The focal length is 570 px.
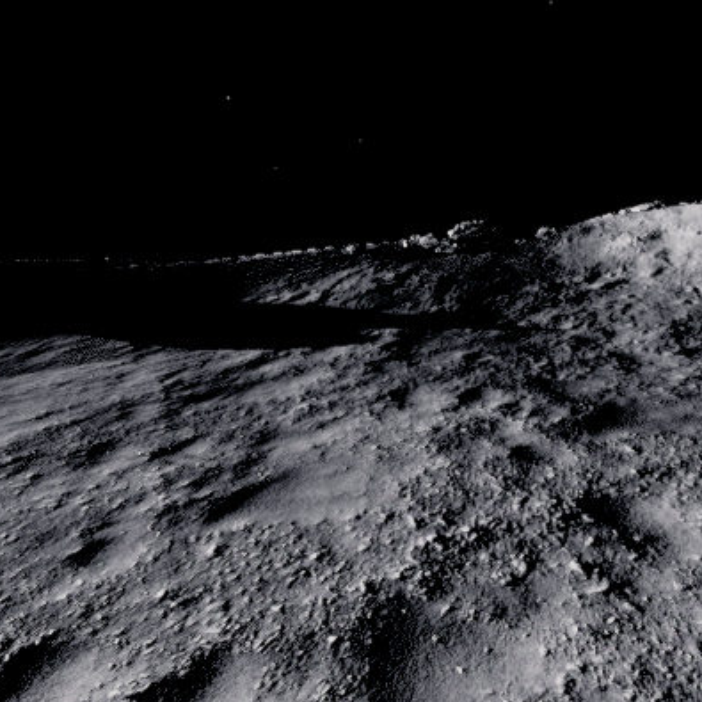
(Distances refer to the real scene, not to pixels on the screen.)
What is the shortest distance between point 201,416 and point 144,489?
239 centimetres

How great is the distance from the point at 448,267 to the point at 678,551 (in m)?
14.9

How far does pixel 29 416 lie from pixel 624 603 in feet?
28.3

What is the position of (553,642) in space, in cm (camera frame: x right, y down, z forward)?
(110, 156, 339)

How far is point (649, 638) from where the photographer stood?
3.35m

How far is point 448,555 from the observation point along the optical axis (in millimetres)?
4360

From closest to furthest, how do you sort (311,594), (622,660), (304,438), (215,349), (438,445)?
(622,660)
(311,594)
(438,445)
(304,438)
(215,349)

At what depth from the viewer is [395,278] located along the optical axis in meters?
17.8

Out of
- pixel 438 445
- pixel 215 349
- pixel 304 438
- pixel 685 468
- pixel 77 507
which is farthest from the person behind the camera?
pixel 215 349

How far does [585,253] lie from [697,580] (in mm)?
15827

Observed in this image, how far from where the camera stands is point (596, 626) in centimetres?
348

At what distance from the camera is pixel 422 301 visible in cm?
1564

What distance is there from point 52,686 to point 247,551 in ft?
5.02

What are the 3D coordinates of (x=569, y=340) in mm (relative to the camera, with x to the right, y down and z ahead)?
(4184, -263, 11021)

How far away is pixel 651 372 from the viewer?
28.6 feet

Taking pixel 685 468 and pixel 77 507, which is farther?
pixel 77 507

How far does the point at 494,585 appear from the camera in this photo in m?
3.95

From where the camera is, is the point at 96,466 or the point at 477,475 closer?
the point at 477,475

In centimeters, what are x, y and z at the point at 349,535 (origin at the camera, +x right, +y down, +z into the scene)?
(-2, 142, 477)

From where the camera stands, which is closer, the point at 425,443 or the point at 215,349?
the point at 425,443

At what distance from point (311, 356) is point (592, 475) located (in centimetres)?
676

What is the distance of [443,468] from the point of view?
591 cm

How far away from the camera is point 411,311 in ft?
48.6
